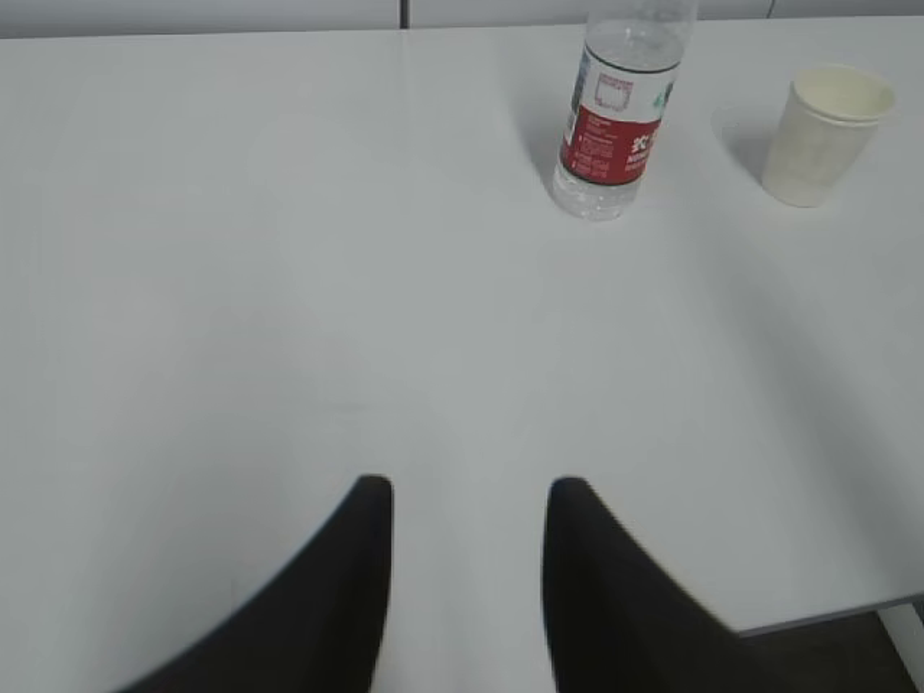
**Question:** The bottle at (614, 121): lateral and vertical shift needed to align the TCP?
**Answer:** 90 mm to the right, then 31 mm up

**Question:** What is the depth value of the bottle at (614, 121)?
**Answer:** 442 mm

